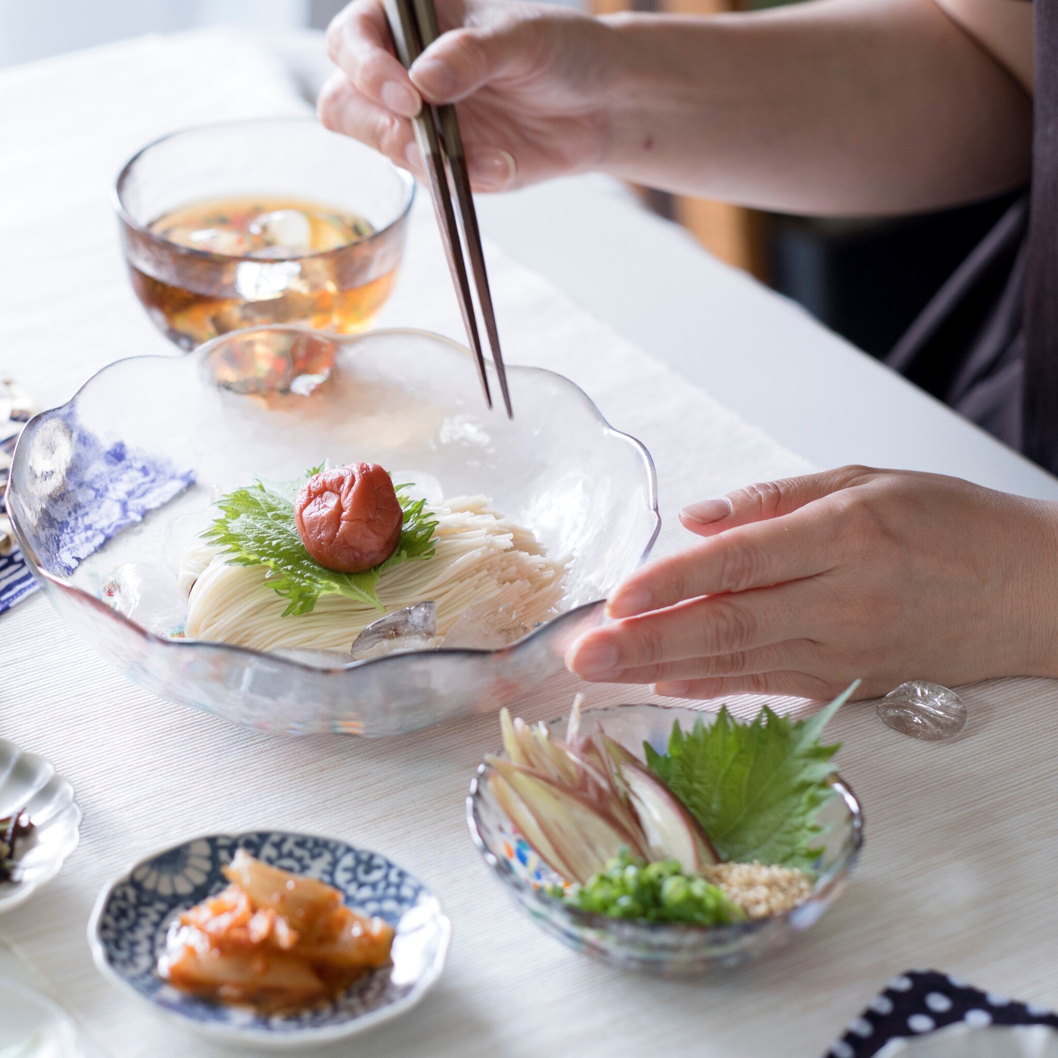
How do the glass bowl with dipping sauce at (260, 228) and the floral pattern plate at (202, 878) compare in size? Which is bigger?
the glass bowl with dipping sauce
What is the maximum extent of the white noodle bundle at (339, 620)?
approx. 121 millimetres
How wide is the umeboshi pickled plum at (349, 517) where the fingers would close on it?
approx. 35 millimetres
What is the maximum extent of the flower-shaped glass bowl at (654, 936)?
approx. 94 millimetres
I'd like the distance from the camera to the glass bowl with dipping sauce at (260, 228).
approx. 739 millimetres
